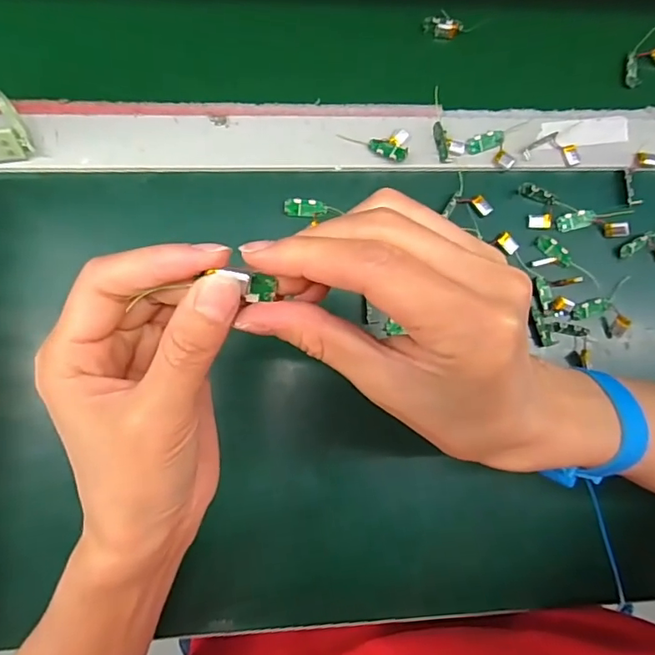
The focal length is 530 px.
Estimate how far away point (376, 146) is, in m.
0.365
